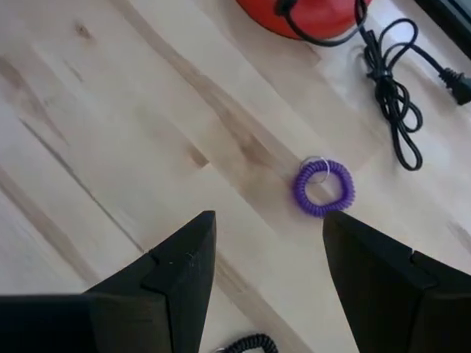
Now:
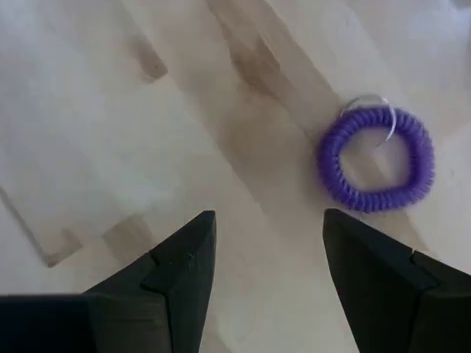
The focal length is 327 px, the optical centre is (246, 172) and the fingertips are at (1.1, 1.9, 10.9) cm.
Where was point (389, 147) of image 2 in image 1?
[329, 180]
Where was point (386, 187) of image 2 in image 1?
[332, 202]
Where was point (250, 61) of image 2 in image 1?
[249, 148]
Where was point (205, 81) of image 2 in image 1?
[228, 162]
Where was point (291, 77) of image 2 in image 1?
[272, 152]
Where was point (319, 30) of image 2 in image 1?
[281, 125]
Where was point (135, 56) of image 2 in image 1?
[190, 156]
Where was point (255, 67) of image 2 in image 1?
[252, 150]
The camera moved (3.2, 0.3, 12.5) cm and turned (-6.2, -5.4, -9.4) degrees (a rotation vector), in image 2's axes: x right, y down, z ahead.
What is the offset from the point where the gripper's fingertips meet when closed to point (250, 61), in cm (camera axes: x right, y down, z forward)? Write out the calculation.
In image 1: (249, 148)
Lens distortion: small
Without the rotation = (249, 148) rotated by (6.2, 5.4, 9.4) degrees = (287, 115)
Parallax in y = 115 − 61 = 54 px
Pixels from centre = 115 − 172 = -57 px
Depth = (focal length × move down − pixels from centre × move ahead) / parallax = (327 × 0.3 − (-57) × 12.5) / 54 = (98.1 − (-712.5)) / 54 = 810.6 / 54 = 15.0 cm
Right of the camera = (x − centre x) × depth / focal length = (250 − 246) × 15.0 / 327 = 0.2 cm
Down from the camera = (y − centre y) × depth / focal length = (61 − 172) × 15.0 / 327 = -5.1 cm
Offset = (right, down, depth) − fingertips = (0.2, -5.1, 15.0) − (1.1, 1.9, 10.9) = (-0.9, -7.0, 4.1) cm
Is that point where the fingertips would close? no
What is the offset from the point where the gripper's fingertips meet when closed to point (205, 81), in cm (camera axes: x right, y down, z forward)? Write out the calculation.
In image 1: (228, 162)
Lens distortion: small
Without the rotation = (228, 162) rotated by (6.2, 5.4, 9.4) degrees = (264, 126)
Parallax in x = 264 − 205 = 59 px
Pixels from centre = 264 − 246 = 18 px
Depth = (focal length × move right − pixels from centre × move ahead) / parallax = (327 × 3.2 − 18 × 12.5) / 59 = (1046.4 − 225) / 59 = 821.4 / 59 = 13.9 cm
Right of the camera = (x − centre x) × depth / focal length = (205 − 246) × 13.9 / 327 = -1.7 cm
Down from the camera = (y − centre y) × depth / focal length = (81 − 172) × 13.9 / 327 = -3.9 cm
Offset = (right, down, depth) − fingertips = (-1.7, -3.9, 13.9) − (1.1, 1.9, 10.9) = (-2.8, -5.8, 3.0) cm
Is that point where the fingertips would close? no
